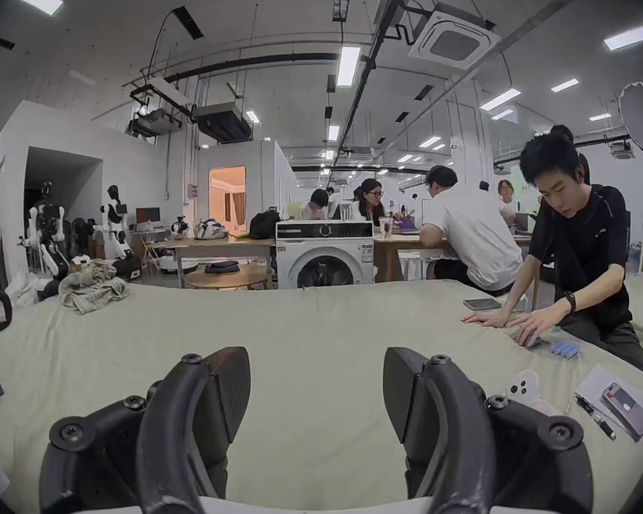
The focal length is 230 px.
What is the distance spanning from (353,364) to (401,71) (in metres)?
7.39

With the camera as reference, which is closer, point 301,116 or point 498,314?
point 498,314

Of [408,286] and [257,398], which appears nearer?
[257,398]

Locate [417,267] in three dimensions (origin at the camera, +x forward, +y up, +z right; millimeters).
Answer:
(2372, -121, 1044)

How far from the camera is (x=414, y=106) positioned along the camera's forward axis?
683.6 centimetres

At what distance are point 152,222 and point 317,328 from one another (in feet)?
18.22

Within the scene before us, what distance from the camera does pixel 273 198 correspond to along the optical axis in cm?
608.1

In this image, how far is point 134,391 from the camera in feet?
0.94

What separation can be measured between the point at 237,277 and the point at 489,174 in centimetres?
673.9

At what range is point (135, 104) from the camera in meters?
3.59

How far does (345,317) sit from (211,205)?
6.51 m

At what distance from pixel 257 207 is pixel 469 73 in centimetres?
638.4

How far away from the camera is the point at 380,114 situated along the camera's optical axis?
7.51 m

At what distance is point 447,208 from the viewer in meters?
1.16

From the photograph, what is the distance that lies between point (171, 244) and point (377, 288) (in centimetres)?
143.2

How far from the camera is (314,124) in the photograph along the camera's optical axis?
7.44 meters

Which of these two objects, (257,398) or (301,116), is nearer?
(257,398)

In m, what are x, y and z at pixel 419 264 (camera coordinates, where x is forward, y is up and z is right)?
(2.371, -0.087, 1.063)

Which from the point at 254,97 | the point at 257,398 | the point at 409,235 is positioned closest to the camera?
the point at 257,398

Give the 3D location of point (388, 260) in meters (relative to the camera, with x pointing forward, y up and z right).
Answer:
(1.412, -0.026, 0.423)

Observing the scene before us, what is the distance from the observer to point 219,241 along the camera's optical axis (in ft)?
4.95

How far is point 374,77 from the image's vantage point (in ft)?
17.62

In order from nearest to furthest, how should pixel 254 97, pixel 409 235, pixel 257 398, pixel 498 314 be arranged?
pixel 257 398 < pixel 498 314 < pixel 409 235 < pixel 254 97
